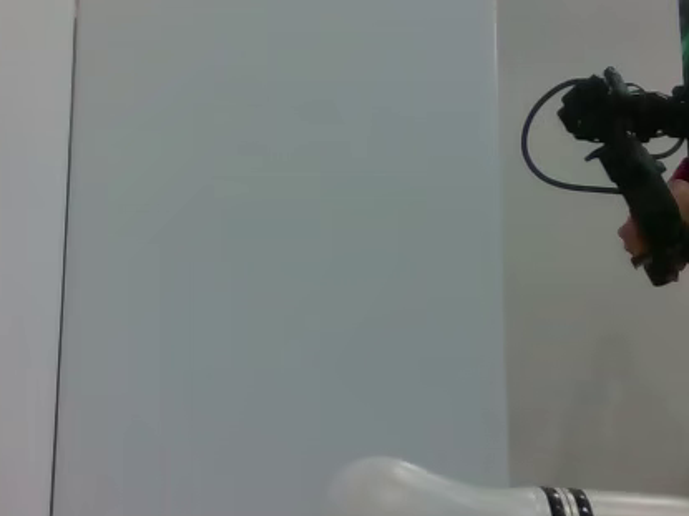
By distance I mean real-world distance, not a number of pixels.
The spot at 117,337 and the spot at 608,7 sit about 140.7cm from each other.
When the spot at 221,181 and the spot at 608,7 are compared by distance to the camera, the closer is the spot at 221,181.
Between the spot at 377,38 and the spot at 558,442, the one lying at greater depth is the spot at 558,442.
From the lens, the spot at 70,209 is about 92.8cm away.
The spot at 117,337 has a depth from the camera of 90.7cm.
